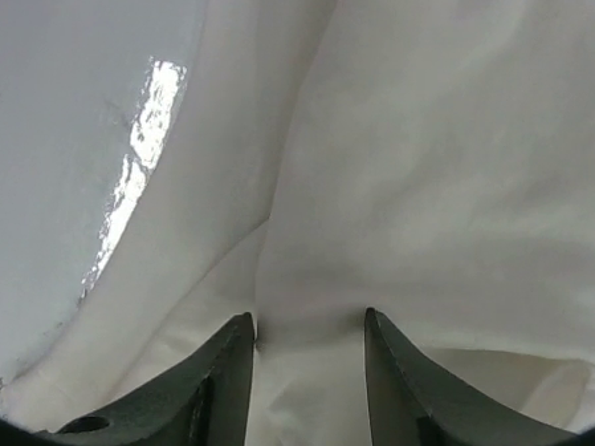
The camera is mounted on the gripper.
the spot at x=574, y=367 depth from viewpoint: 5.7 inches
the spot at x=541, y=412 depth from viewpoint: 5.6 inches
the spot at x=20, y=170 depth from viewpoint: 5.7 inches
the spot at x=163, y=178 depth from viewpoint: 5.8 inches
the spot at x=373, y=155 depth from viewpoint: 5.3 inches
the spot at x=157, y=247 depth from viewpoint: 6.1 inches
